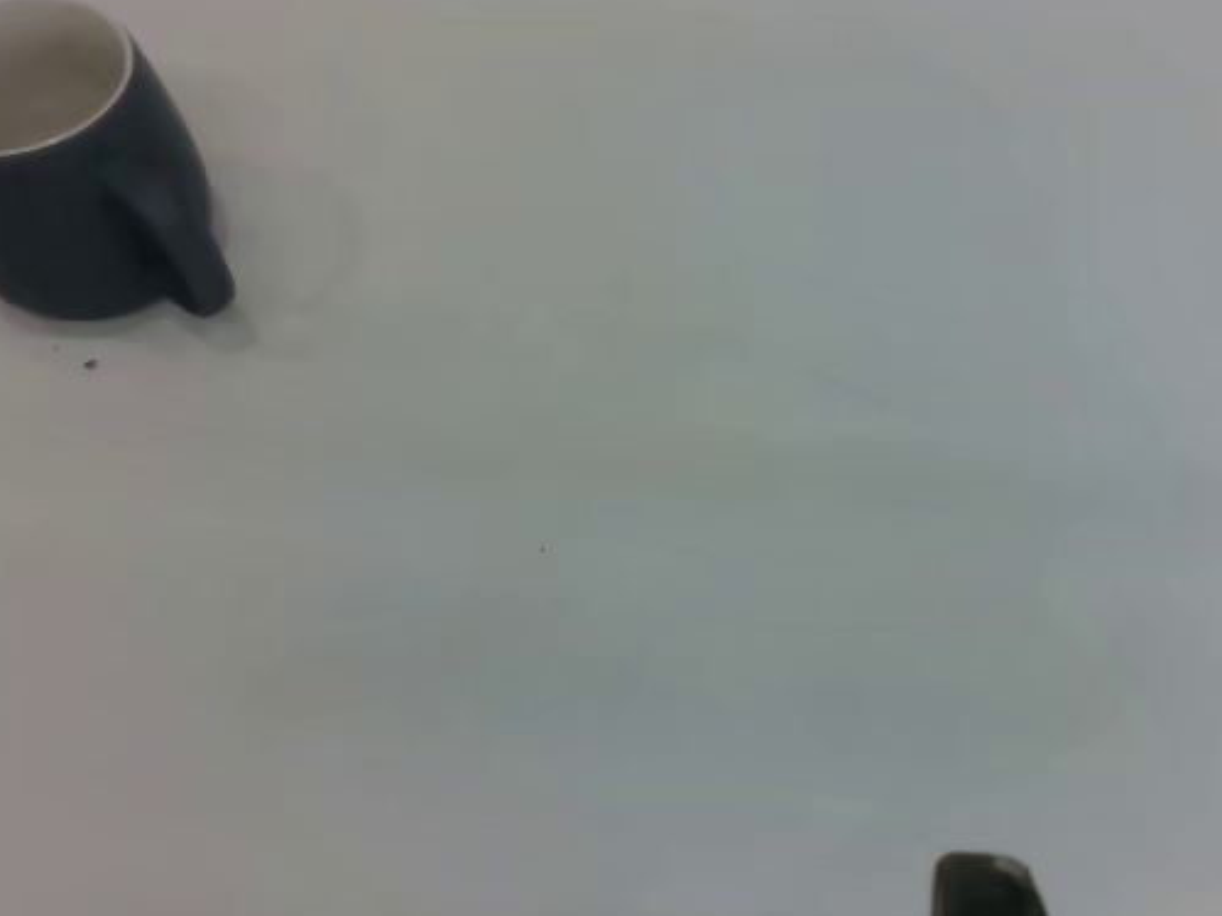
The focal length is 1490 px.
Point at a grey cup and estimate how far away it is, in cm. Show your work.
Location: (84, 157)
Edge pixels: (102, 15), (102, 319)
Span in the image = 319 − 15 = 304 px
Actual span ≈ 11.0 cm
Depth = focal length × actual span ÷ span in the image = 1490 × 11.0 ÷ 304 = 53.9 cm
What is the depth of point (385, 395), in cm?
55.3
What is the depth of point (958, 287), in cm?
58.3
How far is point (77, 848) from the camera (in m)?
0.470
